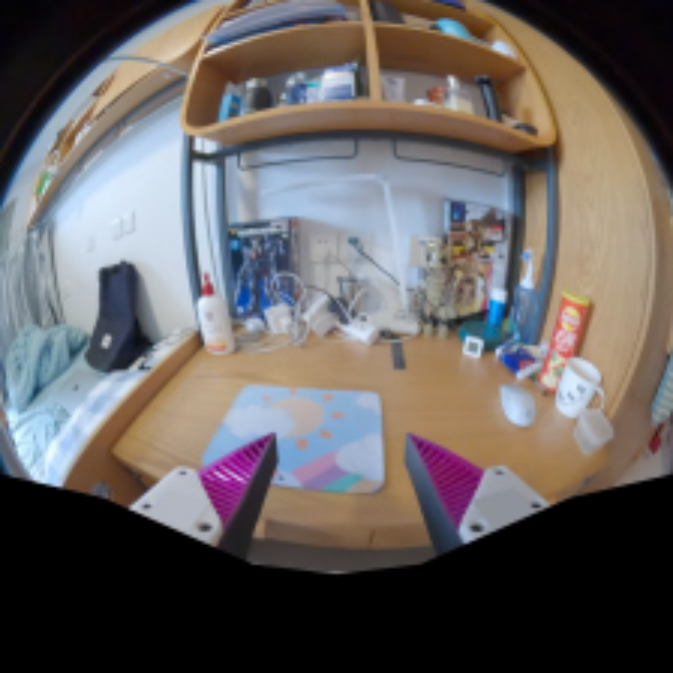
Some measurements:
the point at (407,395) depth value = 18.0 inches
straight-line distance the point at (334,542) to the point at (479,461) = 9.0 inches
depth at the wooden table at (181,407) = 16.8 inches
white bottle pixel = (214,316)
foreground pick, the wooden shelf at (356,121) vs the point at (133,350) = the wooden shelf at (356,121)
